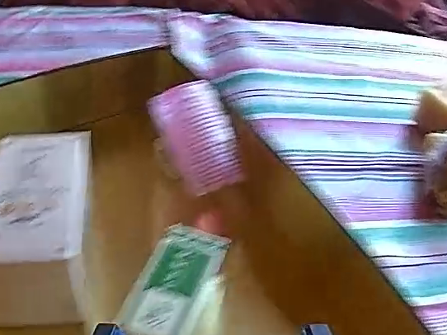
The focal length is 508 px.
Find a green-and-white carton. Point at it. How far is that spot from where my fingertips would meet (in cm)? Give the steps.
Where the fingertips would meet: pixel (209, 334), depth: about 13.1 cm
Green-and-white carton: pixel (177, 286), depth: about 23.2 cm
Ahead = object depth - fingertip depth = 23.2 - 13.1 = 10.1 cm
Right of the fingertips: about -1.5 cm
Down from the fingertips: about 0.4 cm
Straight-line distance = sqrt(ahead^2 + right^2 + down^2) = sqrt(10.1^2 + (-1.5)^2 + 0.4^2) = 10.2 cm
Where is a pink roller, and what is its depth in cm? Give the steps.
Position in the image: (195, 142)
Edge pixels: (174, 86), (220, 189)
Apparent span = sqrt((220 - 174)^2 + (189 - 86)^2) = 113 px
Physical span: about 6.4 cm
Depth = focal length * physical span / apparent span = 508 * 6.4 / 113 = 28.8 cm
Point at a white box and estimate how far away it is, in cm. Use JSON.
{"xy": [33, 204], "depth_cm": 23.8}
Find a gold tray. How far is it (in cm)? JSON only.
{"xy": [355, 286], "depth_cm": 24.6}
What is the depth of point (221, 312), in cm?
26.6
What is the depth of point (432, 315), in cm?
27.4
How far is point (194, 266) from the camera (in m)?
0.243
